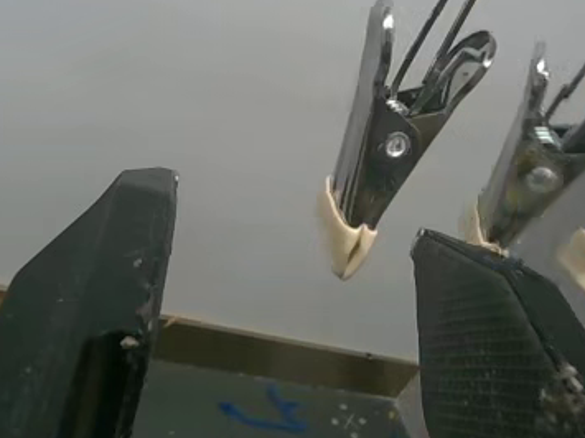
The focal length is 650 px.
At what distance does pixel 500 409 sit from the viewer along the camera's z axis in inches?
3.06

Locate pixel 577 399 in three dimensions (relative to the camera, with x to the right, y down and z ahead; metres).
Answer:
(0.029, 0.018, 0.068)

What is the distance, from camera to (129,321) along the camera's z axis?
0.066m

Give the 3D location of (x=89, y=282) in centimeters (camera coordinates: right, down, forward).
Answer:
(-2.2, 0.7, 6.8)

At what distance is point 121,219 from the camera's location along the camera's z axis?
79 millimetres

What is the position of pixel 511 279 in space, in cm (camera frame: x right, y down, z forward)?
(2.8, 0.8, 8.5)

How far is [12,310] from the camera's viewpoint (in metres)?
0.070

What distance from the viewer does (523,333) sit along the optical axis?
77 mm

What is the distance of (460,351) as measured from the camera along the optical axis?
0.297 feet

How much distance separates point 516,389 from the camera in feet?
0.248

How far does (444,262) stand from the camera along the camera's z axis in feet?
0.336

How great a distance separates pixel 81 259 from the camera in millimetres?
72
